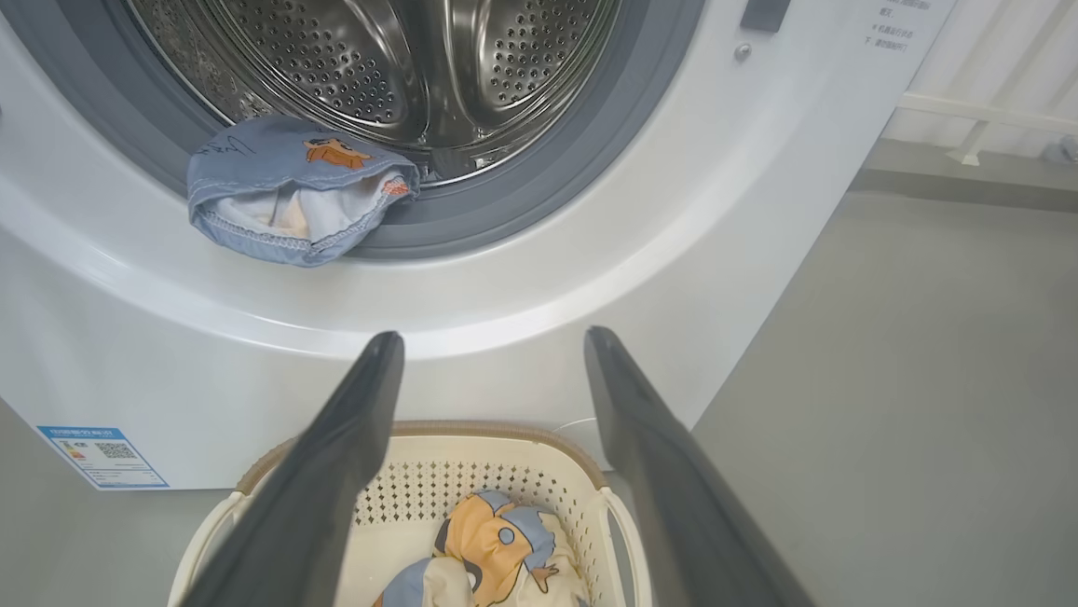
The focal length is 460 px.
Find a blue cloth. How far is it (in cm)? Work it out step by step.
Position in the image: (293, 186)
Opposite edges: (193, 156), (377, 224)
Span in the image = sqrt((377 - 193)^2 + (224 - 156)^2) = 196 px
True span: about 10.3 cm
Depth = focal length * true span / span in the image = 460 * 10.3 / 196 = 24.2 cm
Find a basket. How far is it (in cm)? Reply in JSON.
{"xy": [451, 459], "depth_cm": 39.0}
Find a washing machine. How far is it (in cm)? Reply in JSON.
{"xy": [633, 88], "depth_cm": 23.8}
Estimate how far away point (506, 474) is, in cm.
40.3
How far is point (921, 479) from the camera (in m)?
0.505
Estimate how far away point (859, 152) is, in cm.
25.6
